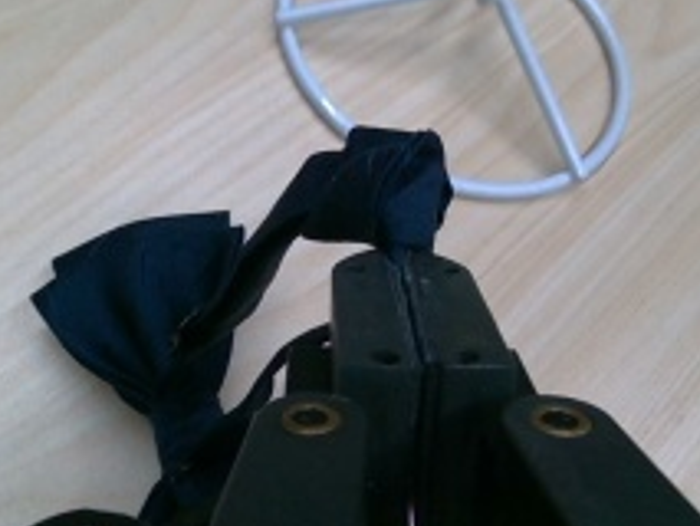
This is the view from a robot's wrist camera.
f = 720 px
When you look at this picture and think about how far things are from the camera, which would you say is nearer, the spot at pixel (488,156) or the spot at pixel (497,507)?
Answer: spot at pixel (497,507)
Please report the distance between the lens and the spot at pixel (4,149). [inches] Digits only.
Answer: 8.2
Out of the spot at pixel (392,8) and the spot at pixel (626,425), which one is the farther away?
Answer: spot at pixel (392,8)
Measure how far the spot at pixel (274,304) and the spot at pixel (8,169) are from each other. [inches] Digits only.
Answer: 3.3
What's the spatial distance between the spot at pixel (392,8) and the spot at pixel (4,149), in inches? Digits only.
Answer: 5.8
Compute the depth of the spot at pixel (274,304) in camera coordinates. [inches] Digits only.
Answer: 8.1
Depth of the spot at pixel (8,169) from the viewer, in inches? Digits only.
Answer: 8.1
